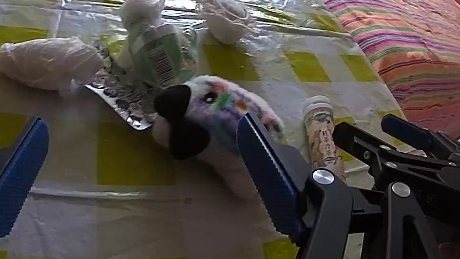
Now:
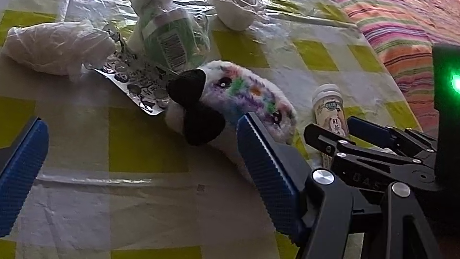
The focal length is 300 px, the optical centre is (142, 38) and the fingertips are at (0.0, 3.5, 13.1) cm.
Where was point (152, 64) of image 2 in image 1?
[140, 79]
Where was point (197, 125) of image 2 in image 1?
[182, 140]
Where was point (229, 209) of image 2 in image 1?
[215, 221]
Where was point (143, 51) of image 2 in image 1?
[131, 66]
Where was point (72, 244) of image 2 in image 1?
[60, 254]
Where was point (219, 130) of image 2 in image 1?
[204, 145]
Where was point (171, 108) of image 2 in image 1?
[158, 123]
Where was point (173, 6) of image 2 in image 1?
[162, 21]
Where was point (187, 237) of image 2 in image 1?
[172, 249]
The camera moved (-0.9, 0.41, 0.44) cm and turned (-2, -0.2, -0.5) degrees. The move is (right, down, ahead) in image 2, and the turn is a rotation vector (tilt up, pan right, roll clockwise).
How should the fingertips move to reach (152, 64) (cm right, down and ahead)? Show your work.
Match in image 1: (140, 79)
Lens distortion: small
Corrected for the turn = (140, 79) rotated by (2, 0.2, 0.5) degrees = (141, 68)
Disparity in x = 141 - 152 = -11 px
Pixels from centre = 141 - 142 = -1 px
Depth = (focal length · move right - pixels from centre · move ahead) / disparity = (300 · (-0.9) - (-1) · 0.44) / (-11) = (-270 - (-0.44)) / (-11) = -269.56 / (-11) = 24.5 cm
Right of the camera = (x - centre x) · depth / focal length = (152 - 142) · 24.5 / 300 = 0.8 cm
Down from the camera = (y - centre y) · depth / focal length = (64 - 38) · 24.5 / 300 = 2.1 cm
From the fingertips = (right, down, depth) - fingertips = (0.8, 2.1, 24.5) - (0.0, 3.5, 13.1) = (0.8, -1.4, 11.4) cm
Between the fingers? no
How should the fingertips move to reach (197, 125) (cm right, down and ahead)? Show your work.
Match in image 1: (182, 140)
Lens distortion: small
Corrected for the turn = (182, 140) rotated by (2, 0.2, 0.5) degrees = (182, 129)
Disparity in x = 182 - 197 = -15 px
Pixels from centre = 182 - 142 = 40 px
Depth = (focal length · move right - pixels from centre · move ahead) / disparity = (300 · (-0.9) - 40 · 0.44) / (-15) = (-270 - 17.6) / (-15) = -287.6 / (-15) = 19.2 cm
Right of the camera ≈ 3.6 cm
Down from the camera ≈ 5.8 cm
From the fingertips = (right, down, depth) - fingertips = (3.6, 5.8, 19.2) - (0.0, 3.5, 13.1) = (3.6, 2.3, 6.1) cm
Between the fingers? no
